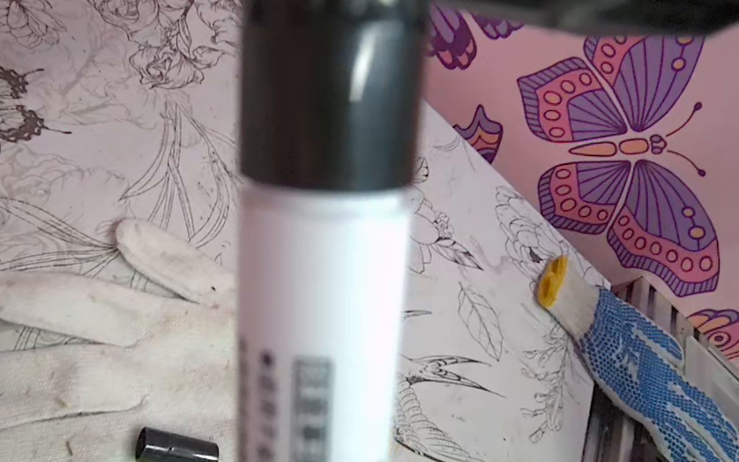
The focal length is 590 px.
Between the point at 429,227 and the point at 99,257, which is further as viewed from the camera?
the point at 429,227

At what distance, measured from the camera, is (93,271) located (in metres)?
0.281

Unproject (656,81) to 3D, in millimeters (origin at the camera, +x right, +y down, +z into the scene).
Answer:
(245, -120, 561)

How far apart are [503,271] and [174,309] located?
11.68 inches

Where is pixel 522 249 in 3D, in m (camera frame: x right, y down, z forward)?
(0.129, 0.016, 0.539)

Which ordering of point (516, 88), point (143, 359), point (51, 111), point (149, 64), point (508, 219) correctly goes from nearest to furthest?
point (143, 359) → point (51, 111) → point (149, 64) → point (508, 219) → point (516, 88)

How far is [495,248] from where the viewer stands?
0.517m

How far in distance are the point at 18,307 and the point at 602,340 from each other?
435mm

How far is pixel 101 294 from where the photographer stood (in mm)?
269

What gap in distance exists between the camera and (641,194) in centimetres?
60.7

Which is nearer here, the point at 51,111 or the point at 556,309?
the point at 51,111

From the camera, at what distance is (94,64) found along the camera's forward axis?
358 mm

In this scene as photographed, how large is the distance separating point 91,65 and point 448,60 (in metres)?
0.366

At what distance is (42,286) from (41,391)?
1.79 inches

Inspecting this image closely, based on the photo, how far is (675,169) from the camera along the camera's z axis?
58.6cm

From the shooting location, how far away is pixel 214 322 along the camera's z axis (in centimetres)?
29.8

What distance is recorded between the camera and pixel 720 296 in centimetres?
62.3

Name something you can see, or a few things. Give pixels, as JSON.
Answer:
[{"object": "black pen cap", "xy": [329, 84]}, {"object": "white pen", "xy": [320, 341]}]
